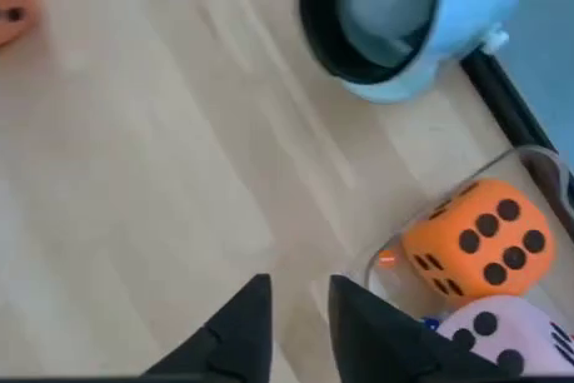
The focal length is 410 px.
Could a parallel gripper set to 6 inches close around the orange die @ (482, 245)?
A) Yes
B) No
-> A
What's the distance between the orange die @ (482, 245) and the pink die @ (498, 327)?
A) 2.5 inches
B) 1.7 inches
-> A
